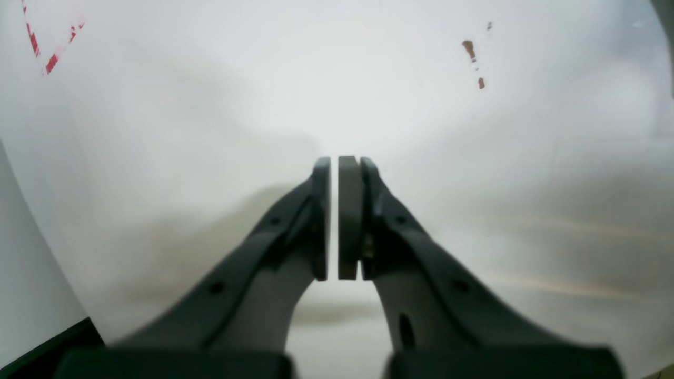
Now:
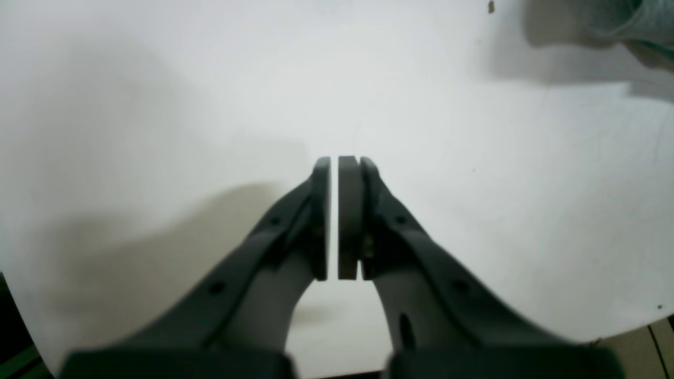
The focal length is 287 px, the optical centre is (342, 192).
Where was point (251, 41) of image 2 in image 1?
[263, 126]
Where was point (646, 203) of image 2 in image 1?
out of view
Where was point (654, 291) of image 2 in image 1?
out of view
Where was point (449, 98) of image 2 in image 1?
[454, 165]
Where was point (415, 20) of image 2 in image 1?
[409, 94]
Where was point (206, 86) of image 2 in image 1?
[231, 168]
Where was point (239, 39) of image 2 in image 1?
[252, 125]
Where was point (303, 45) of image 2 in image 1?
[308, 126]
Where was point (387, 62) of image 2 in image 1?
[387, 136]
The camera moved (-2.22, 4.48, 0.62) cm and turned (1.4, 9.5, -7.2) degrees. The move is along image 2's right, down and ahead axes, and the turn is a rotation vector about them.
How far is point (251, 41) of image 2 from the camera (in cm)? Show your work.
In image 1: (263, 126)
Lens distortion: small
Without the rotation = (263, 126) rotated by (-1.4, -9.5, 7.2) degrees = (219, 117)
Parallax in y = 117 - 41 = 76 px
Pixels from centre = 117 - 192 = -75 px
Depth = (focal length * move down - pixels from centre * move ahead) / parallax = (287 * 4.48 - (-75) * 0.62) / 76 = (1285.76 - (-46.5)) / 76 = 1332.26 / 76 = 17.5 cm
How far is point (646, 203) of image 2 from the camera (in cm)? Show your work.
In image 1: out of view, so can't triangulate
Estimated depth: about 13.3 cm
